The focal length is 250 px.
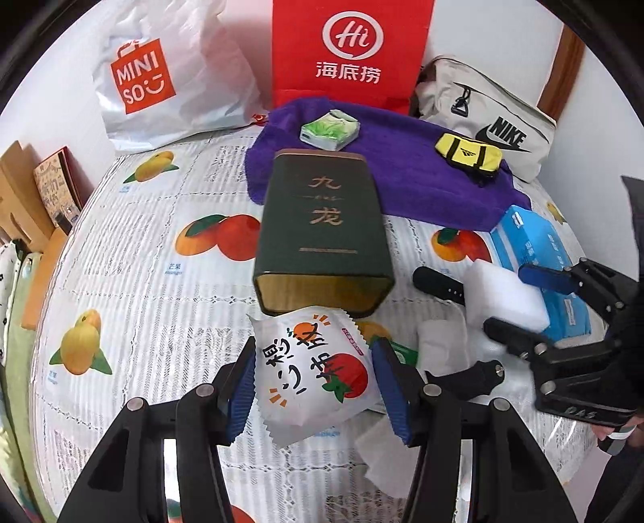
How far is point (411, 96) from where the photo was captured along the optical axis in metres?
0.30

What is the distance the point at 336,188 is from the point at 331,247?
0.05m

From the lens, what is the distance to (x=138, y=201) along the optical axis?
22.3cm

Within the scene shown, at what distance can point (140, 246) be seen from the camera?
194 millimetres

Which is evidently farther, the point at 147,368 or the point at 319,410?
the point at 147,368

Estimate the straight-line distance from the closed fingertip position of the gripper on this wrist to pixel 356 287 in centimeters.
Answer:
3.8

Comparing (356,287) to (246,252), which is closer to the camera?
(356,287)

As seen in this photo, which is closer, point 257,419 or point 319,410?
point 319,410

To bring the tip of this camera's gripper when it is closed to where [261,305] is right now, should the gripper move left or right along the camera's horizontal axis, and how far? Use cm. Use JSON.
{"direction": "left", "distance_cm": 3.7}

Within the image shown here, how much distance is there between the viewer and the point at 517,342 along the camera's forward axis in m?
0.12

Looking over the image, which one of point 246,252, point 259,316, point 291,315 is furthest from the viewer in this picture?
point 246,252

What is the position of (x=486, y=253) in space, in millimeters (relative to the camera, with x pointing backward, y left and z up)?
(-232, -191, 29)

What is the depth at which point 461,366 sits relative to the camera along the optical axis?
0.14 m

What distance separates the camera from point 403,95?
0.975 feet

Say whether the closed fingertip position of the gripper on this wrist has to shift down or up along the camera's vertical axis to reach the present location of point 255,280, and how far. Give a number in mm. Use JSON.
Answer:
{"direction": "up", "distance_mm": 34}

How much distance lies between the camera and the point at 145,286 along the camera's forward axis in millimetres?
175

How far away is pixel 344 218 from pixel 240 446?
15.9 centimetres

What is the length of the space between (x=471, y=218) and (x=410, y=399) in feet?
0.78

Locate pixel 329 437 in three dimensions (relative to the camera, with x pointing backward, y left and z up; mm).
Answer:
(-135, -7, -101)

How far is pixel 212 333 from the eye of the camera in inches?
6.47

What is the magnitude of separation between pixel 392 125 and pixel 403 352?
34.6 cm

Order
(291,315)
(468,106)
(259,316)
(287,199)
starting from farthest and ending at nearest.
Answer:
(468,106) > (259,316) > (287,199) > (291,315)

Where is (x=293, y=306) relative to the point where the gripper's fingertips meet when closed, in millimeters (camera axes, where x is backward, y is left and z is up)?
(-32, 16, 17)

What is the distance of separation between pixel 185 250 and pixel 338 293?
143 millimetres

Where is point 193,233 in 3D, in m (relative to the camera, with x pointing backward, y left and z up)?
(-0.206, 0.116, 0.043)

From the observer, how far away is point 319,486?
0.12 meters
